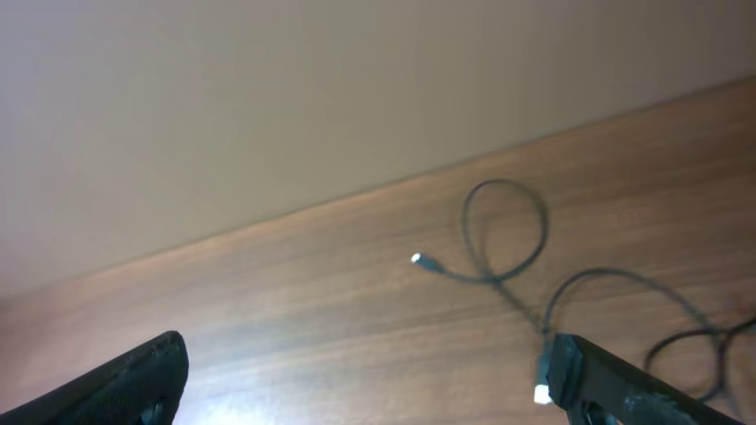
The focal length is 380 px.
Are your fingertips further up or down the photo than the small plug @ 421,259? Down.
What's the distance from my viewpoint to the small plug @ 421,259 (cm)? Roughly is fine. 48 cm.
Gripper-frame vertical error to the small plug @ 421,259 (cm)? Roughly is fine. Down by 18 cm.
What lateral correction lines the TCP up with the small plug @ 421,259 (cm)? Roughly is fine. Right by 6 cm.
